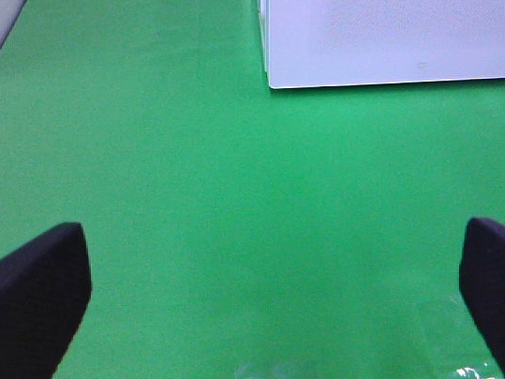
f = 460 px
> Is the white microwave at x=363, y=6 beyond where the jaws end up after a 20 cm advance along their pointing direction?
yes
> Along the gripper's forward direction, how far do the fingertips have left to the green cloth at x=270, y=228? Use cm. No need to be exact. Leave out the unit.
27
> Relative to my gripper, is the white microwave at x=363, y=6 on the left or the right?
right
